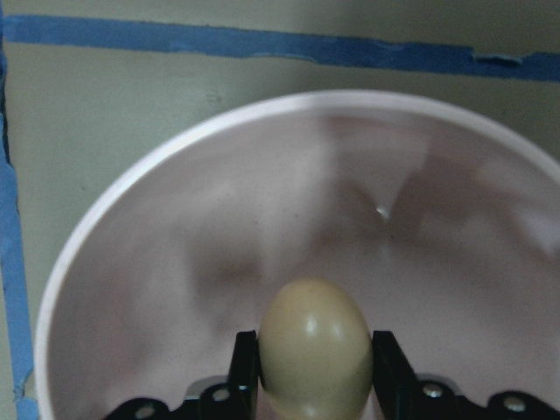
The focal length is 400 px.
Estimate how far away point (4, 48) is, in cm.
14.5
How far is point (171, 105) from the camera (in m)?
0.15
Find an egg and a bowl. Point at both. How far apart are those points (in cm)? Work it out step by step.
Egg: pixel (316, 353), depth ≈ 13.1 cm
Bowl: pixel (405, 199), depth ≈ 14.5 cm
Gap across the image ≈ 6.0 cm
Depth gap = 14.5 − 13.1 = 1.4 cm
Straight-line distance = √(gap across the image² + depth gap²) = √(6.0² + 1.4²) = 6.2 cm
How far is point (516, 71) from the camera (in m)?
0.15
